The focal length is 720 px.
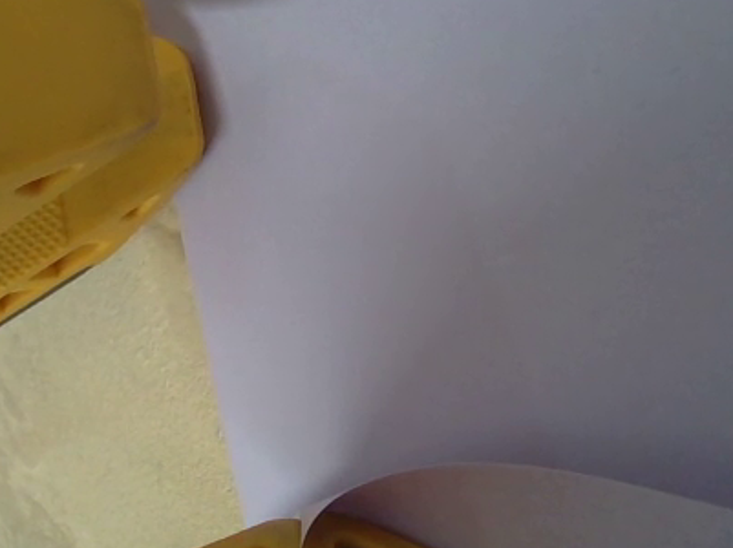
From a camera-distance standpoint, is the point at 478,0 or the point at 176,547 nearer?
the point at 478,0

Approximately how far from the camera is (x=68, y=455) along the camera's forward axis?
6.60 inches

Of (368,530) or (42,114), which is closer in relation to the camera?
(42,114)

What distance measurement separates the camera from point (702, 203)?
0.057 meters

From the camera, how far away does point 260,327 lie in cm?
9.9

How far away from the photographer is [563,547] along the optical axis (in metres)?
0.072

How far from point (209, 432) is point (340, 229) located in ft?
0.172

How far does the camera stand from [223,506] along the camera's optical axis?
12.3 cm

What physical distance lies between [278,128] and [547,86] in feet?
0.113

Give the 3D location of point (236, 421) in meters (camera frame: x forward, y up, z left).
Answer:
(0.111, -0.023, 0.020)

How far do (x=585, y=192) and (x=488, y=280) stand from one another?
1.3cm

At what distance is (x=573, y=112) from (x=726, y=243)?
0.052 ft

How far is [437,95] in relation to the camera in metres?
0.070

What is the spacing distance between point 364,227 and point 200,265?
0.034 meters

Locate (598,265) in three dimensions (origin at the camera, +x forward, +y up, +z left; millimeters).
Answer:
(64, 1, -20)

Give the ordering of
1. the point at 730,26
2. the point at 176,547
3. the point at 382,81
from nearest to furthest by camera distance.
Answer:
the point at 730,26 → the point at 382,81 → the point at 176,547

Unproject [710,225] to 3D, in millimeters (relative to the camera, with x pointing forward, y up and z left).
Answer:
(57, 4, -26)

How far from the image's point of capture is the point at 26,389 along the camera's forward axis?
0.174 metres

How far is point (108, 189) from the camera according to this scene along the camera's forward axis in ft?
0.279

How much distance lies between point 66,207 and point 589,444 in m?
0.063

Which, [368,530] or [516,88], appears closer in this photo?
[516,88]

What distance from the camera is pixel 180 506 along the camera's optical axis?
0.442ft

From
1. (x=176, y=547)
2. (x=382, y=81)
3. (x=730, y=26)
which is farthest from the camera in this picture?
(x=176, y=547)
